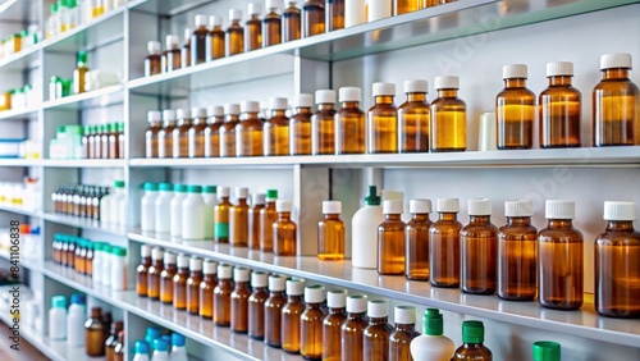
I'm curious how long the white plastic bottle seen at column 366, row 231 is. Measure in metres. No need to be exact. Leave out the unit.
0.1
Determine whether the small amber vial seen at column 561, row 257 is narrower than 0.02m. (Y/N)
N
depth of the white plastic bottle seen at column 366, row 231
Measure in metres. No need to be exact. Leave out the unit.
1.3
